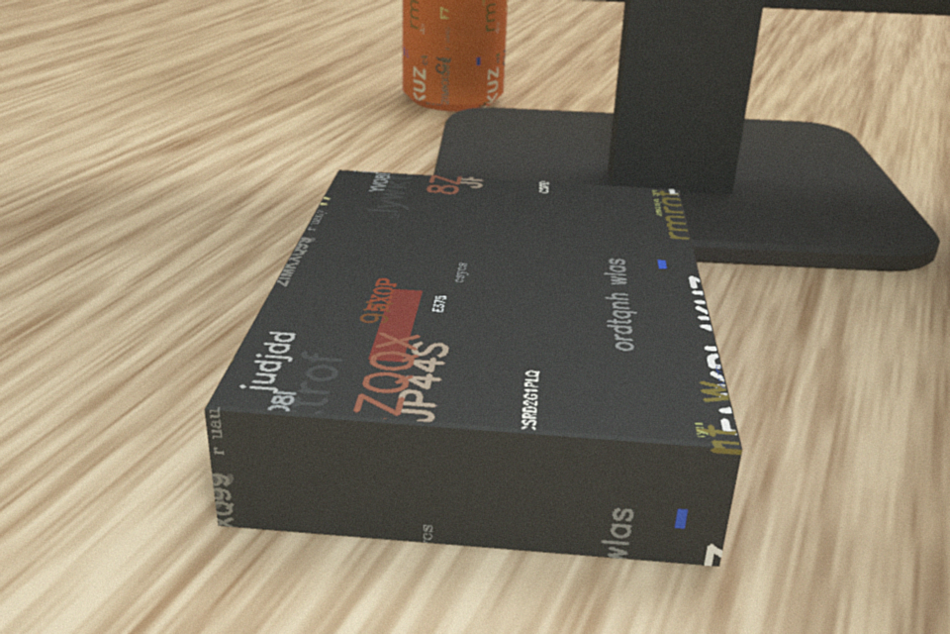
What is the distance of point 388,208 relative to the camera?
1.187 feet

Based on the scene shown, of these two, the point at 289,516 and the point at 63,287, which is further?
the point at 63,287

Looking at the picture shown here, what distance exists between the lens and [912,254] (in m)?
0.41

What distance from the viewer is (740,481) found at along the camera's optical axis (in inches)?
11.57

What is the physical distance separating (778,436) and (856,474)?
0.085 feet

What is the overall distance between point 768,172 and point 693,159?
5.4 cm

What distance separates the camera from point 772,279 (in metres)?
0.41

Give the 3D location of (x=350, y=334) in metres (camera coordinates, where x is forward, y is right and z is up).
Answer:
(0.284, -0.035, -0.005)

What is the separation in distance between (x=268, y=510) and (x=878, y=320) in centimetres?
24.2

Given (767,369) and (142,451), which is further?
(767,369)

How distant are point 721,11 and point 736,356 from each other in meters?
0.16

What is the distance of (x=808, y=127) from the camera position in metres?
0.55

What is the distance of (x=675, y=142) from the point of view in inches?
17.74

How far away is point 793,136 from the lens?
53.6 cm

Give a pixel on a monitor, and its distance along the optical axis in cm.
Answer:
(696, 143), 45.0 cm

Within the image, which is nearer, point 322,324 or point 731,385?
point 322,324

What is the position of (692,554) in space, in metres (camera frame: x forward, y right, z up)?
(0.260, 0.056, -0.061)

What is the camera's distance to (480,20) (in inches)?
21.98
